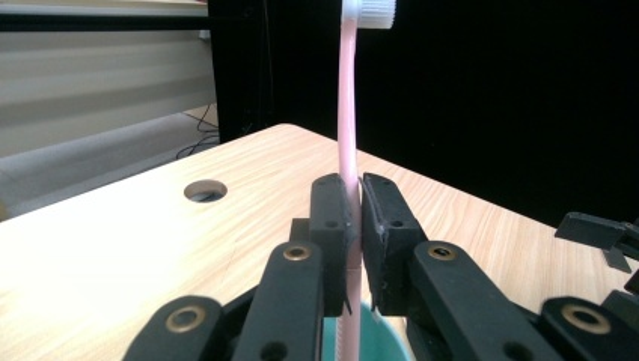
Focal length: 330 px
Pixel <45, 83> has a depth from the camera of 106.4cm.
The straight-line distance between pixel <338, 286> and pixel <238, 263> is 24.0cm.
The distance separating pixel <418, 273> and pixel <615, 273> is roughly 43.5cm.
